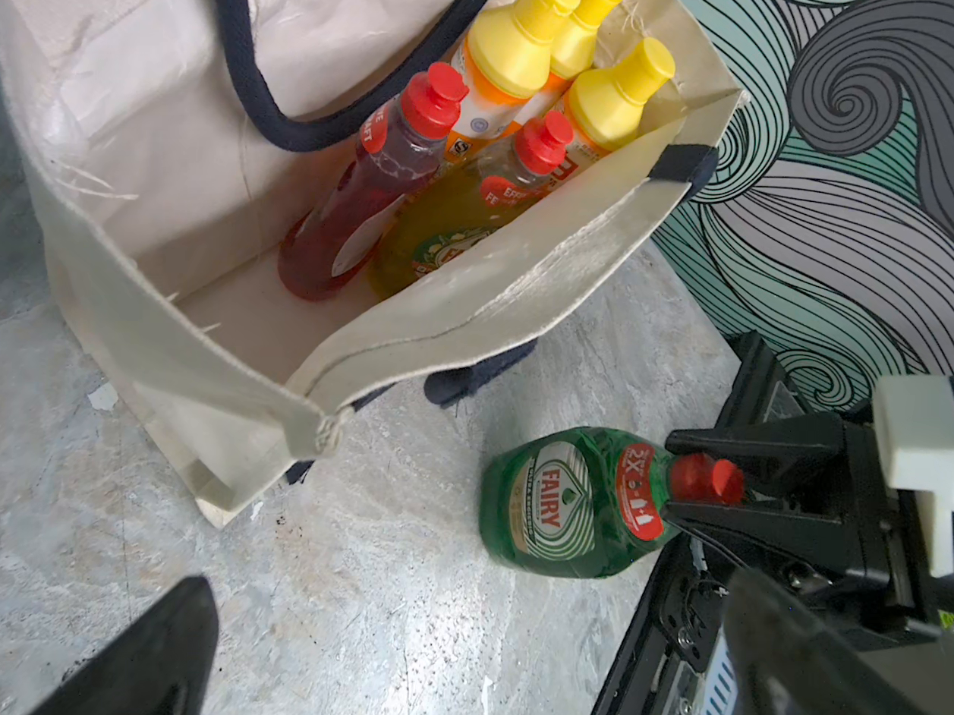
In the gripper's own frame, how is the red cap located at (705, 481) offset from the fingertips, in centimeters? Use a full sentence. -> Measured from the fingertips in gripper coordinates, the red cap located at (705, 481) lies 12.4 cm to the right, 11.2 cm down and 13.6 cm forward.
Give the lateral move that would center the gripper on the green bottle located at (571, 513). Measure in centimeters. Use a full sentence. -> The lateral shift required before the jaws line up with the green bottle located at (571, 513) is 6.7 cm to the right.
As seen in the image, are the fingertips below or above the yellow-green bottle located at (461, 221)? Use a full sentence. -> The fingertips appear below the yellow-green bottle located at (461, 221) in the image.
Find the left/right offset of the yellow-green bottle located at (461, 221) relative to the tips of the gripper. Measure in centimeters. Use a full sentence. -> To line the gripper up with the yellow-green bottle located at (461, 221), it needs to move 0.5 cm to the left.
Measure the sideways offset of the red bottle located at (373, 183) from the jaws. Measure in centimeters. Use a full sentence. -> The sideways correction needed to align the end effector with the red bottle located at (373, 183) is 5.4 cm to the left.
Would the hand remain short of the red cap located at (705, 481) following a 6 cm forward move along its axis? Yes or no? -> yes
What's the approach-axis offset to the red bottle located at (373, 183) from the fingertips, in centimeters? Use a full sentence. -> The along-axis distance from the fingertips to the red bottle located at (373, 183) works out to 22.3 cm.
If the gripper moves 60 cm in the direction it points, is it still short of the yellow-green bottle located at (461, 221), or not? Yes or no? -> no
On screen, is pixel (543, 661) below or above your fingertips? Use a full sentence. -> Pixel (543, 661) appears below the fingertips in the photo.
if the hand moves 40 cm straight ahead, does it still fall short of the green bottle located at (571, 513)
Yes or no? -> no
